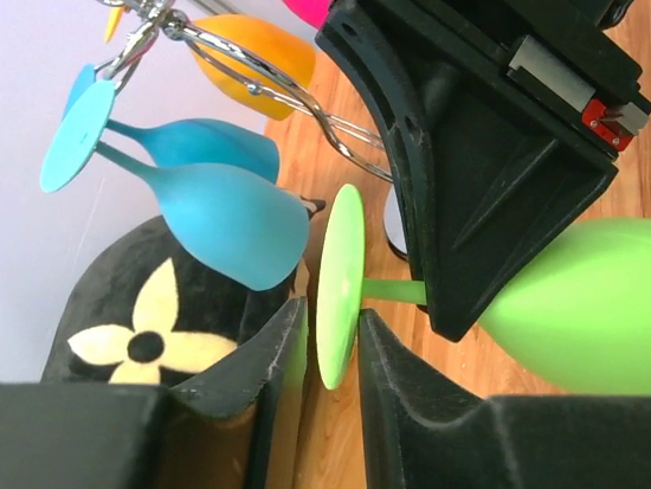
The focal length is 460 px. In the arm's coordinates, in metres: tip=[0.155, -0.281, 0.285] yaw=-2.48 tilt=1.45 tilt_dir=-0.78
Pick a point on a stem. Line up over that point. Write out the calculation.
Stem: pixel (400, 291)
Going straight down, the gripper lands at: (334, 314)
Gap right in the picture ≈ 0.007 m
Gap up in the picture ≈ 0.015 m
Picture right, in the arm's axes = (cos(yaw), sin(yaw)) = (cos(-2.48), sin(-2.48)) = (-0.789, -0.614)
Picture up, in the arm's axes = (-sin(yaw), cos(yaw)) = (0.614, -0.789)
Move = gap right × picture right + gap up × picture up = 0.007 × (-0.789, -0.614) + 0.015 × (0.614, -0.789) = (0.004, -0.016) m
Goal = tip + move = (0.155, -0.281) + (0.004, -0.016) = (0.159, -0.297) m
Distance to move = √(0.004² + (-0.016)²) = 0.016 m
Lined up before moving (within 0.02 m)? 0.016 < 0.02, so yes
